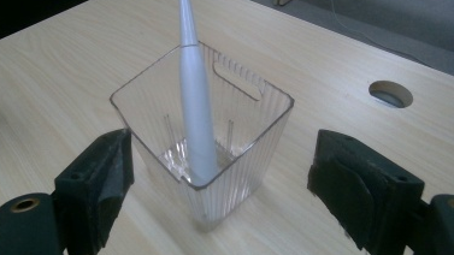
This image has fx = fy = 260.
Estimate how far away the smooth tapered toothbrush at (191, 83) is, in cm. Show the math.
Real size ~ 2.2 cm
Edge pixels: (181, 84), (207, 82)
Size in the image = sqrt((207 - 181)**2 + (84 - 82)**2) = 26 px
Distance = focal length * real size / size in the image = 260 * 2.2 / 26 = 22.0 cm
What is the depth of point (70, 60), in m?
0.410
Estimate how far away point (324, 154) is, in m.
0.090
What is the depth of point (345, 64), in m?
0.365
